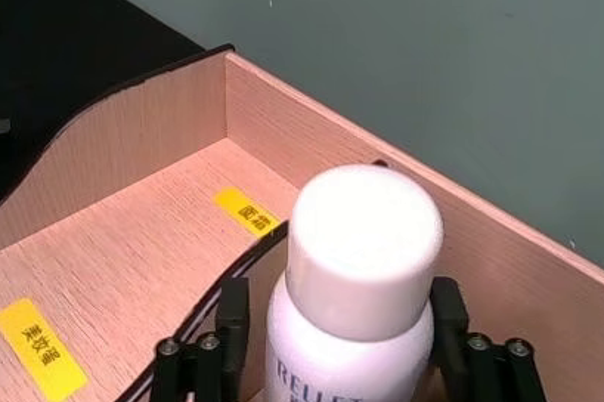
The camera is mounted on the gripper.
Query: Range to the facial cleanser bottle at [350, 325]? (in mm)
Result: 124
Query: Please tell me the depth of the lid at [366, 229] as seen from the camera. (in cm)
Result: 12.4
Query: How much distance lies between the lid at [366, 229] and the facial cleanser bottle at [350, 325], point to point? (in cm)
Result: 2.1
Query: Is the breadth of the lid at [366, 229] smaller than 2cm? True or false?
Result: False
